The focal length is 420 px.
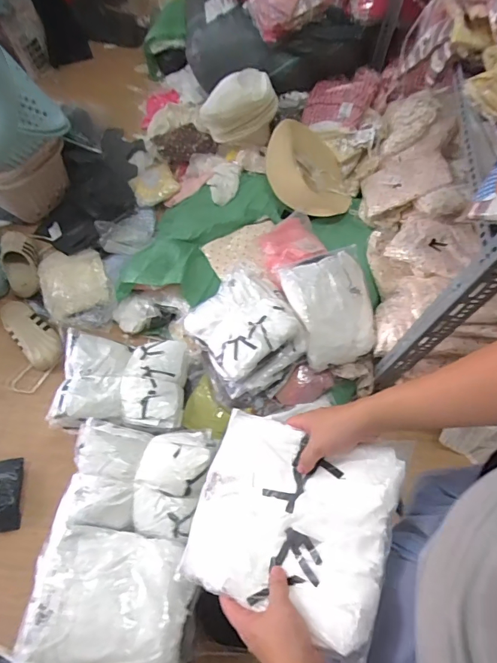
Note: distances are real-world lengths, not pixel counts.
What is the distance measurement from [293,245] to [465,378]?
3.173 ft

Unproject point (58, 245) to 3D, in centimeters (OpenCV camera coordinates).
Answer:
(-67.4, -30.4, 150.3)

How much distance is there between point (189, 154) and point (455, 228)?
95.7 cm

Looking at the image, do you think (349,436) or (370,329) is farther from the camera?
(370,329)

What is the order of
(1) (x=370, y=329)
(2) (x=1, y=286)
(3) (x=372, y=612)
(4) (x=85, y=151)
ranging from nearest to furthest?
(3) (x=372, y=612) < (1) (x=370, y=329) < (2) (x=1, y=286) < (4) (x=85, y=151)

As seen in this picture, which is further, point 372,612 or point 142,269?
point 142,269

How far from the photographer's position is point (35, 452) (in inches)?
49.02

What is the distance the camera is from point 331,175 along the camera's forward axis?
1479 mm

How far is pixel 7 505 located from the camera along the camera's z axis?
117.3 cm

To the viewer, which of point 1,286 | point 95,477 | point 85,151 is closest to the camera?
point 95,477

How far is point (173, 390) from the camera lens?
1.17 m

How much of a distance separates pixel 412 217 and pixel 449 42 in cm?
47.9

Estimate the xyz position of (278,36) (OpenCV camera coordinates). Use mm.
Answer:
(102, -1014, 1463)

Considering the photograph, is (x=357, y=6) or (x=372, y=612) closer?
(x=372, y=612)

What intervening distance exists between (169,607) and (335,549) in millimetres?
534

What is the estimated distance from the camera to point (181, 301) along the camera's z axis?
137.0cm

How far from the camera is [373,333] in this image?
123.0 centimetres

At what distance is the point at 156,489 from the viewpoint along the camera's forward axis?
3.219 feet

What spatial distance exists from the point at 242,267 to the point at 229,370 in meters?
0.35

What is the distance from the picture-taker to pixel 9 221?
1573 mm

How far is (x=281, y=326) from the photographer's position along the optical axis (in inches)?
45.04

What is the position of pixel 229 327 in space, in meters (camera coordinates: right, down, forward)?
(-0.055, -0.012, 1.202)

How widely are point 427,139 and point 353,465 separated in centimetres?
128.8
